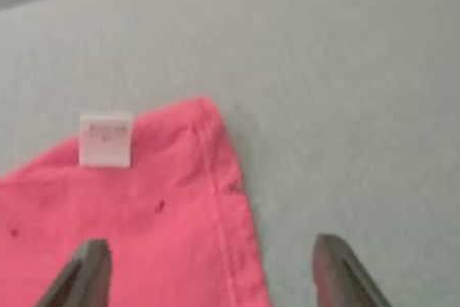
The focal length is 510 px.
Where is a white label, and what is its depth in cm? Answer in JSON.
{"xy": [105, 126], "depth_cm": 24.9}
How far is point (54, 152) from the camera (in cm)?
26.5
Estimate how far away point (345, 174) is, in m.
0.25
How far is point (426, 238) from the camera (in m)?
0.22
